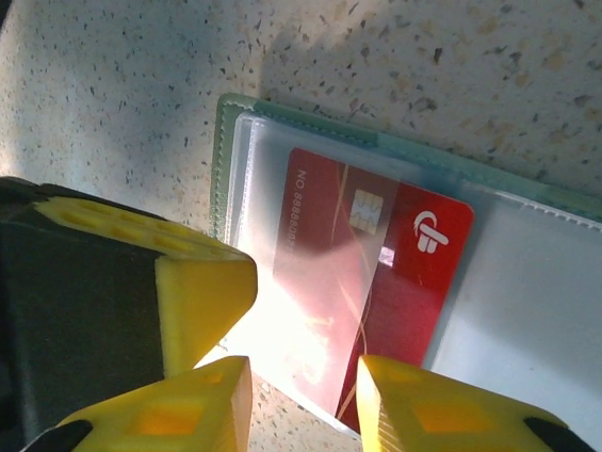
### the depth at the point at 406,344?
Maybe 0.118 m.

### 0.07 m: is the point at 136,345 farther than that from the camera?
Yes.

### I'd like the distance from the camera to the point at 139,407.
Depth: 0.069 m.

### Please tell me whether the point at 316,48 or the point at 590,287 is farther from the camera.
That's the point at 316,48.

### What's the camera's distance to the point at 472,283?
It's roughly 0.103 m from the lens.

